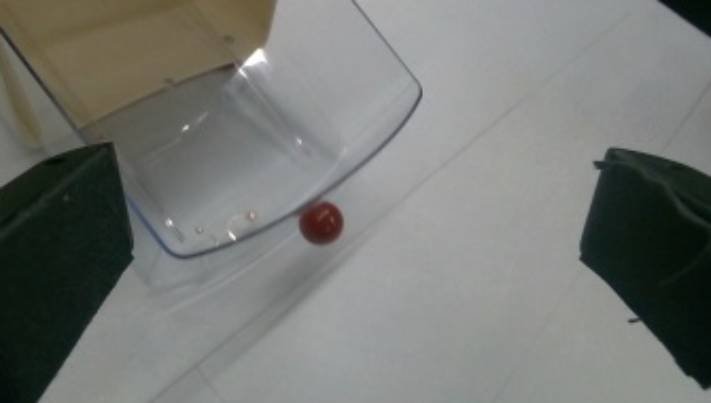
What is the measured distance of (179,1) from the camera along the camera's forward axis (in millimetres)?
232

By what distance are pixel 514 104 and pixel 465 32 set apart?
6.9cm

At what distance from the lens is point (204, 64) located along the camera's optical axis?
0.220 metres

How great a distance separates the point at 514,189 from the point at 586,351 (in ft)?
0.301

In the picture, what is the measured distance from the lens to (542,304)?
0.768 ft

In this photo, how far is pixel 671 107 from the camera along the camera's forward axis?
381 millimetres

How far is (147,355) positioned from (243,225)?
0.065 metres

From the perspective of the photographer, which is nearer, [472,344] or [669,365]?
[472,344]

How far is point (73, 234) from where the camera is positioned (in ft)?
0.227

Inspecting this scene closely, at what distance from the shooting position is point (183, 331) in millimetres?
170

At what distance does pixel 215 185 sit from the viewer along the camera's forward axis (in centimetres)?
20.6

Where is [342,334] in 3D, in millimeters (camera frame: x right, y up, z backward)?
(-6, -55, -191)

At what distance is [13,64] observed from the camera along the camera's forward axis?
131 millimetres

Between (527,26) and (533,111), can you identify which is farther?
(527,26)

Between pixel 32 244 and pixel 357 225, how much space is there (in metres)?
0.168

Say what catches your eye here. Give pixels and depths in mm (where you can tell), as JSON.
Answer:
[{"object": "small red round knob", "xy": [321, 223], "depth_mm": 172}, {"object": "clear curved plastic lid", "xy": [300, 151]}]

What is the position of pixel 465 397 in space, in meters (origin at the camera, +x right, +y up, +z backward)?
(0.046, -0.082, -0.194)

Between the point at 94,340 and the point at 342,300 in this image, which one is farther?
the point at 342,300
